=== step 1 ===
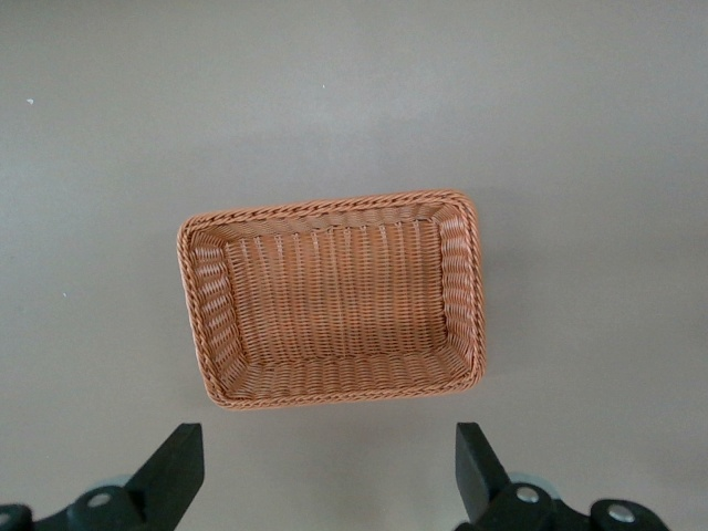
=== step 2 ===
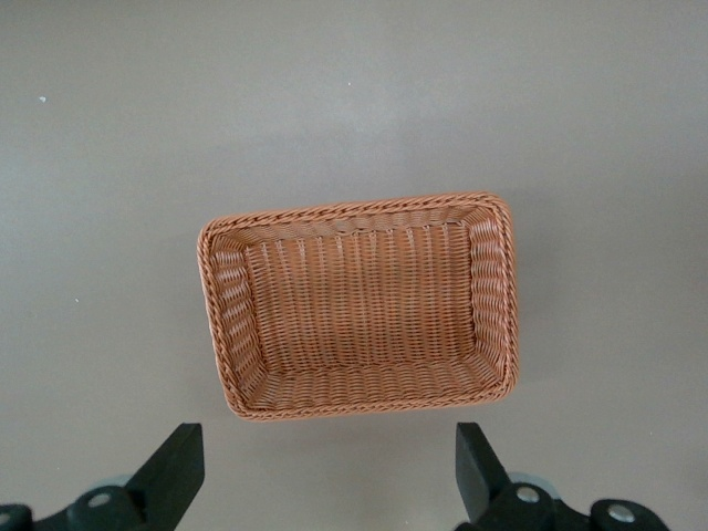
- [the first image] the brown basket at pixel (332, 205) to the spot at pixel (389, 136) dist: 4.7 inches
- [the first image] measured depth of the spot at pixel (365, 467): 23.7 inches
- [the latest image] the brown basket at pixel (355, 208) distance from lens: 18.0 inches
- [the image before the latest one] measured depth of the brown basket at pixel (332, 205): 18.9 inches
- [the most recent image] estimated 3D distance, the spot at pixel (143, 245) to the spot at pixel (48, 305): 6.0 inches
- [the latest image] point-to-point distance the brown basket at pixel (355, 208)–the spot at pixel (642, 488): 21.4 inches
